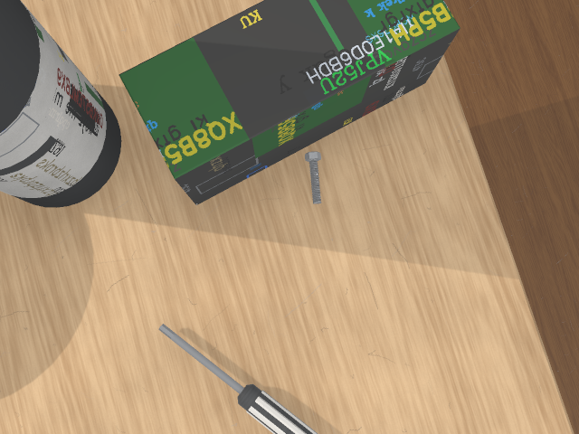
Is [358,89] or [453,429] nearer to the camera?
[358,89]

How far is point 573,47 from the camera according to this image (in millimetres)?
1273

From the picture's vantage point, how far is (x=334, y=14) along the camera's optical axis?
14.66 inches

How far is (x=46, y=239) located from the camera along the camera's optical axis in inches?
17.62

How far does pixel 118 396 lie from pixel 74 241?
0.105 meters

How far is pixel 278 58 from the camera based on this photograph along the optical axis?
1.209 ft

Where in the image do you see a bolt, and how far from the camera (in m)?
[314,174], 0.448 m

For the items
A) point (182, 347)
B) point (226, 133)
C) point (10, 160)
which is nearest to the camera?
point (10, 160)

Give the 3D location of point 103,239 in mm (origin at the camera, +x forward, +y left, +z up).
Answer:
(448, 124, -15)

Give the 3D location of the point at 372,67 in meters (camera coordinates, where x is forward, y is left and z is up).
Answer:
(0.368, -0.045, 0.082)

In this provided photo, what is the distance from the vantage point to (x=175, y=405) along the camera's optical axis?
0.434 m

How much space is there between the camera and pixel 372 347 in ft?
1.445

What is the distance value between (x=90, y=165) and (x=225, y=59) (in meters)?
0.110

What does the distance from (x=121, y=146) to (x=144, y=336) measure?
12.9 centimetres

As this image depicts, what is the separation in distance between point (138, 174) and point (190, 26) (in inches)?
4.34

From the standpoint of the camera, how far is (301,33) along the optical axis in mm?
371

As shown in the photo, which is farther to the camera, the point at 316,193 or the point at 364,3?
the point at 316,193

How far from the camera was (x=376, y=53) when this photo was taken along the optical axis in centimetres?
37.0
